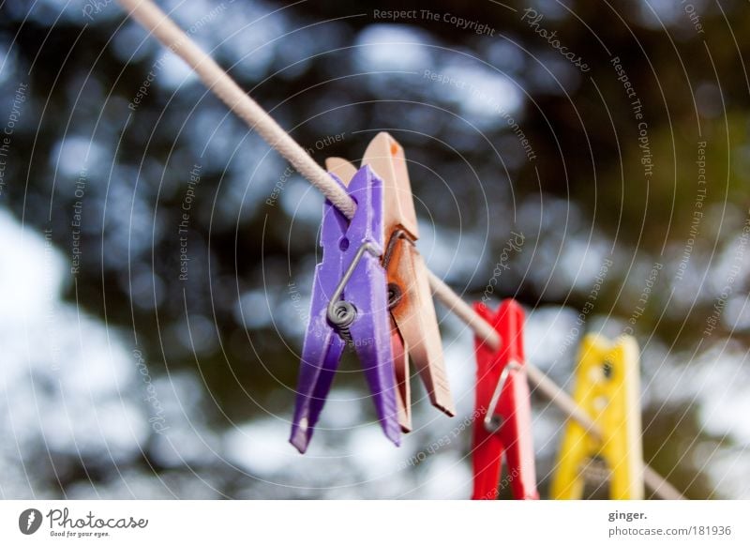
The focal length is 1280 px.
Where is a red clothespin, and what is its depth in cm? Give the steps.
Pixel: (503, 410)
Edge pixels: (496, 496), (502, 303)
Span in pixels = √((502 - 496)² + (496 - 303)²) = 193 px
Real span ≈ 5.9 cm
Depth = focal length · real span / span in pixels = 1280 · 5.9 / 193 = 39.1 cm
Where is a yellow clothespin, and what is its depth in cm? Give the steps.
Pixel: (611, 418)
Edge pixels: (579, 497), (621, 336)
Span in pixels = √((621 - 579)² + (497 - 336)²) = 166 px
Real span ≈ 5.9 cm
Depth = focal length · real span / span in pixels = 1280 · 5.9 / 166 = 45.5 cm
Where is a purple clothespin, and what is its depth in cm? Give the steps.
Pixel: (349, 310)
Edge pixels: (304, 450), (366, 166)
Span in pixels = √((366 - 304)² + (450 - 166)²) = 291 px
Real span ≈ 7.4 cm
Depth = focal length · real span / span in pixels = 1280 · 7.4 / 291 = 32.5 cm
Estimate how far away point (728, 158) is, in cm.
59.2
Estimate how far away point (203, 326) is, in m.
0.55
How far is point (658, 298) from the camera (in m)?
0.61
